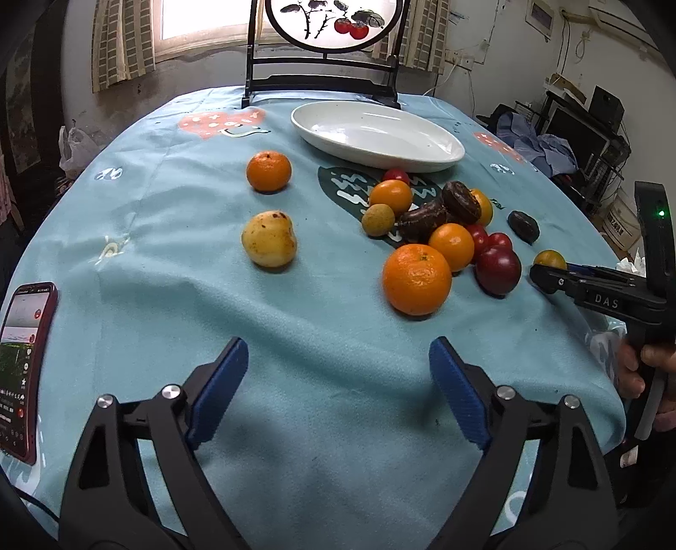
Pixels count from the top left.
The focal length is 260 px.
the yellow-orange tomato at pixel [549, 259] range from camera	7.3 inches
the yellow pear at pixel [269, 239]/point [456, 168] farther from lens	point [456, 168]
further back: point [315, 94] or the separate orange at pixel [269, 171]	point [315, 94]
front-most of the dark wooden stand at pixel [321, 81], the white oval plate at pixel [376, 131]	the white oval plate
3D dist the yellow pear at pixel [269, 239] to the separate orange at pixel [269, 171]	3.8 inches
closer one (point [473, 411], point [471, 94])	point [473, 411]
